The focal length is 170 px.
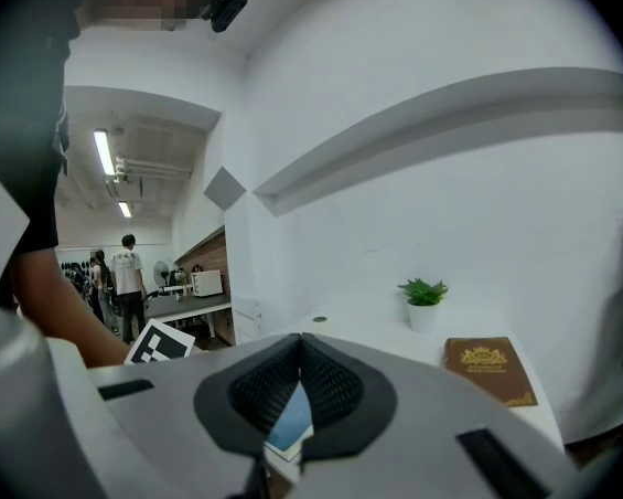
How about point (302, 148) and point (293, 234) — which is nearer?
point (302, 148)

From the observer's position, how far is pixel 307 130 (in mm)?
643

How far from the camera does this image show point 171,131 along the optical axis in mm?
1680

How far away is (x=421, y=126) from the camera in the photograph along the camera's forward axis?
48.9cm

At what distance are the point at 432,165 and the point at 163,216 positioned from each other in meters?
6.311

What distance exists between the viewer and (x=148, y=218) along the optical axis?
147.84 inches

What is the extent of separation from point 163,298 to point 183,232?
1.845m

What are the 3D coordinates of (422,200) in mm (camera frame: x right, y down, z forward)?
(397, -174, 527)

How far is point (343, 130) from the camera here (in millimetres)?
538

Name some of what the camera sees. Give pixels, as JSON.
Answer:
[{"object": "notebook", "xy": [291, 422]}]

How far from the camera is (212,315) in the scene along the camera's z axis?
231.5cm

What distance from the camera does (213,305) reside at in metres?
1.284

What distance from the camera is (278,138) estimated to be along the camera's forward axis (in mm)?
769

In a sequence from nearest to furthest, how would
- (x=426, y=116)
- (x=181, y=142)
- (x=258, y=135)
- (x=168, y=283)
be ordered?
(x=426, y=116)
(x=258, y=135)
(x=181, y=142)
(x=168, y=283)

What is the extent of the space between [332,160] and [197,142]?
109.02 inches

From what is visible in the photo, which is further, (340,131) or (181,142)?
(181,142)

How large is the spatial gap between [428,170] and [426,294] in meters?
0.425

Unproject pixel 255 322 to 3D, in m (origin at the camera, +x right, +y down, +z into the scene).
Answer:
(-0.317, 0.420, 0.870)
